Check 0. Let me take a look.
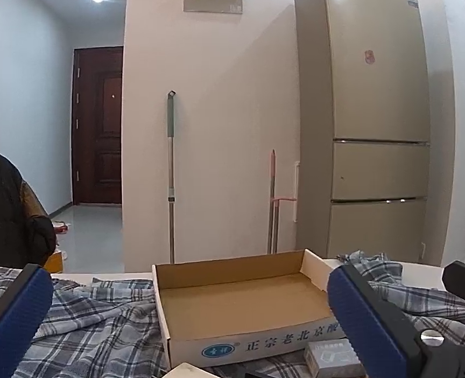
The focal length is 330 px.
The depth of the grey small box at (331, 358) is 29 cm.
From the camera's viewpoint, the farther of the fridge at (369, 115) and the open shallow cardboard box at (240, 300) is the fridge.
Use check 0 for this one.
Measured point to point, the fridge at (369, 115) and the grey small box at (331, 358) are 121 cm apart.
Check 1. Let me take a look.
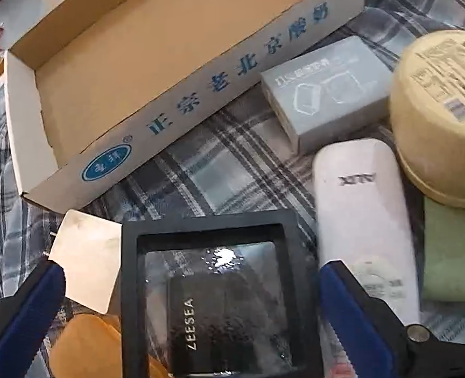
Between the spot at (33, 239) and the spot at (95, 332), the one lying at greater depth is the spot at (33, 239).
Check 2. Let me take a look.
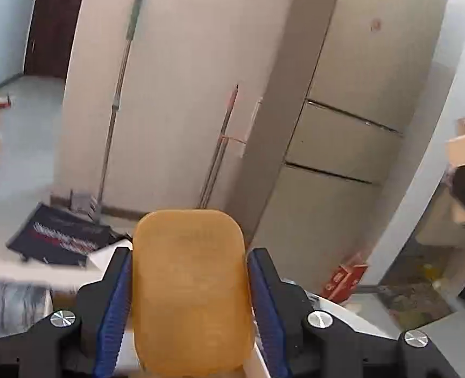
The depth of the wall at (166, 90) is 149 cm.
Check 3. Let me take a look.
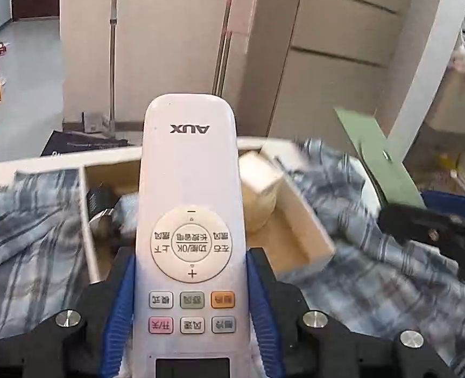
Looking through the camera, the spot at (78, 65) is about 143 cm away.
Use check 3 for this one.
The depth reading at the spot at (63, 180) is 38 cm.
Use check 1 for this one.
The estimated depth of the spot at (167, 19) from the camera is 24 cm.
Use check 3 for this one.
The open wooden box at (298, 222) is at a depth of 39 cm.
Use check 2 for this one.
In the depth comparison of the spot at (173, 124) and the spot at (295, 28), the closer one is the spot at (295, 28).
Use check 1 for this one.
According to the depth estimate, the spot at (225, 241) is 13 cm from the camera.
